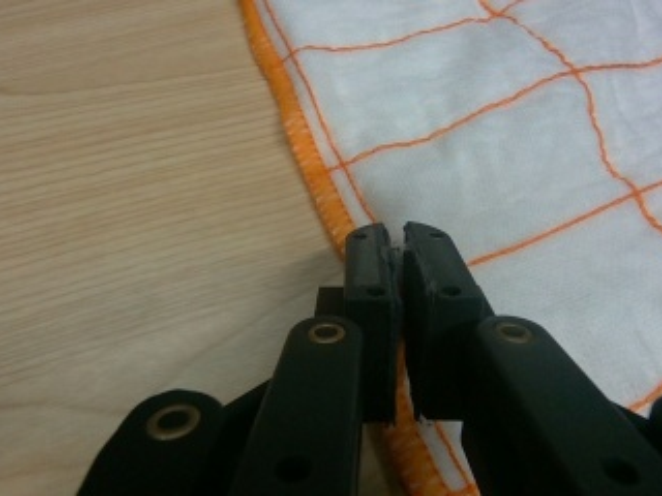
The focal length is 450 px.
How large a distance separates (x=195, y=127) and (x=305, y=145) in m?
0.034

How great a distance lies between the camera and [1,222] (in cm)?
12.0

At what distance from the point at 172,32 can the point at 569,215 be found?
143 millimetres

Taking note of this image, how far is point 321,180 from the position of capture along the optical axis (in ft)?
0.421

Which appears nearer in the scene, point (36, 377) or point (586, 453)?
point (586, 453)

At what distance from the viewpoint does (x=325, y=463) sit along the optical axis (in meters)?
0.048

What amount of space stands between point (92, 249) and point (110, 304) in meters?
0.017

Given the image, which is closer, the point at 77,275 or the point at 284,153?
the point at 77,275

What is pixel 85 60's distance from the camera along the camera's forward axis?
149mm

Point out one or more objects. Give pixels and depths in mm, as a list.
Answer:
- cloth (553,133): 139 mm

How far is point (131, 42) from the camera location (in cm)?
15.4

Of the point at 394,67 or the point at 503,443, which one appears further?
the point at 394,67

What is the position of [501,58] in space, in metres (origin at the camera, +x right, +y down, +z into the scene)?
(0.060, -0.067, 0.155)

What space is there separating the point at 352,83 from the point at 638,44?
0.363 feet

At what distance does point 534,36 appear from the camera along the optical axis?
0.530ft

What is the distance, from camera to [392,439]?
0.277ft

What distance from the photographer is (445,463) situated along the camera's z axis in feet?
0.270

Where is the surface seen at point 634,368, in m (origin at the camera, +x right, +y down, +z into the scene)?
(0.073, 0.029, 0.105)
